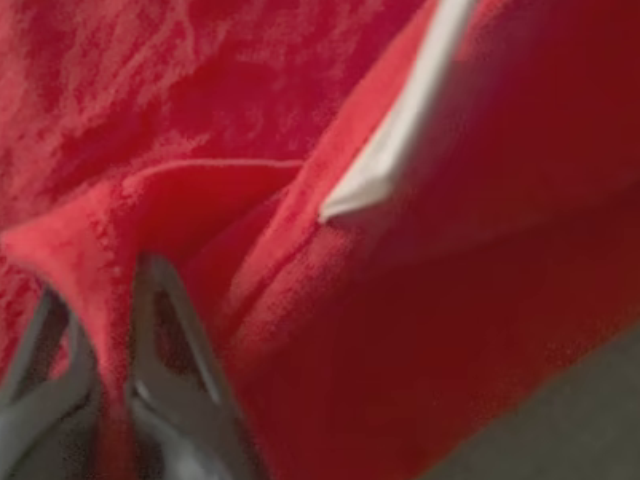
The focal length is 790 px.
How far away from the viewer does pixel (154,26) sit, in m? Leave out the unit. 0.135
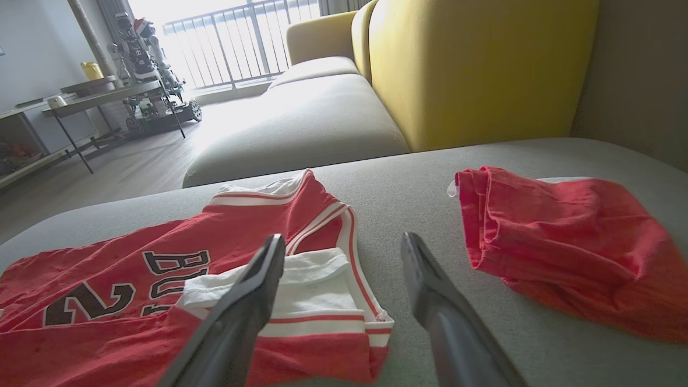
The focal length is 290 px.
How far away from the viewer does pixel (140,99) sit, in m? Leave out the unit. 2.558
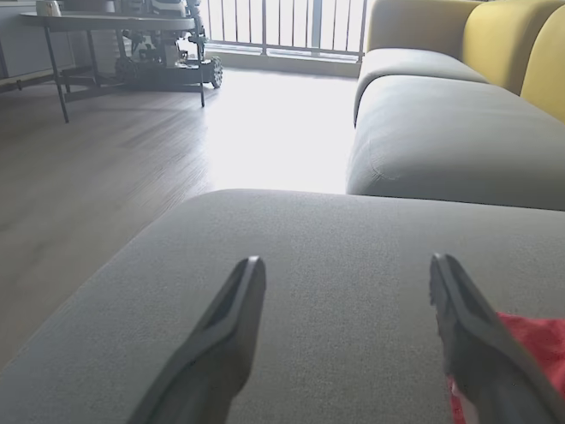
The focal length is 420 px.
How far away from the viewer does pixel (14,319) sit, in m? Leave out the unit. 0.921
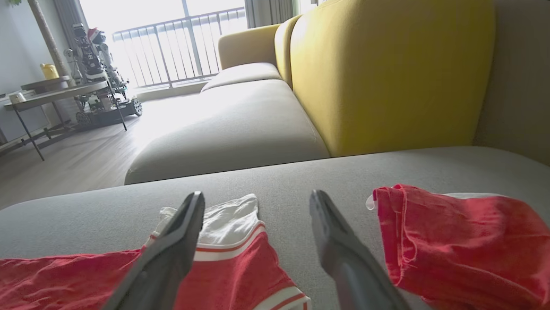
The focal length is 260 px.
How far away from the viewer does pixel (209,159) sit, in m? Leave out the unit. 0.681
